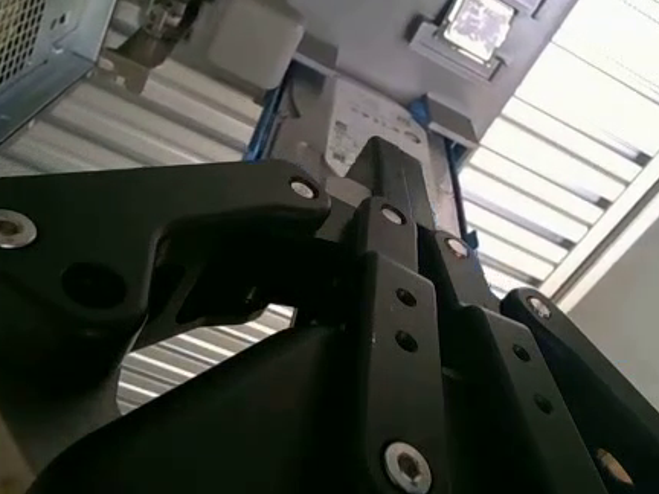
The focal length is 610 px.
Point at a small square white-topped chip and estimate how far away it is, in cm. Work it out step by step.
Location: (481, 20)
Endpoints: (450, 9), (503, 39)
Size in pixels = √((503 − 450)² + (39 − 9)²) = 61 px
Physical size ≈ 3.5 cm
Distance from the camera = focal length × physical size / size in pixels = 610 × 3.5 / 61 = 35.0 cm
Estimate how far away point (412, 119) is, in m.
0.35
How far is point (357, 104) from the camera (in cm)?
33.1
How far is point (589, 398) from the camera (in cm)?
9.8
